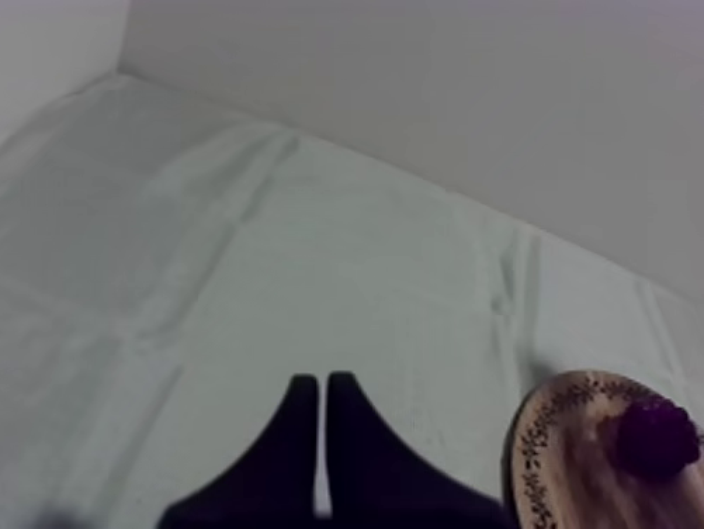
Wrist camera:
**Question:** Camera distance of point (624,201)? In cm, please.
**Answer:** Approximately 64.3 cm

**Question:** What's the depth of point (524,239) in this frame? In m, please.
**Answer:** Approximately 0.637 m

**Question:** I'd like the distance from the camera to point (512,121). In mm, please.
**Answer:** Approximately 617 mm

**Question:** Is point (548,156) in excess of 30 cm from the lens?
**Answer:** Yep

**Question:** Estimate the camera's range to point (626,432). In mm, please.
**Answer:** Approximately 381 mm

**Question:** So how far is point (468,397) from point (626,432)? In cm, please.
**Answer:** Approximately 13.8 cm

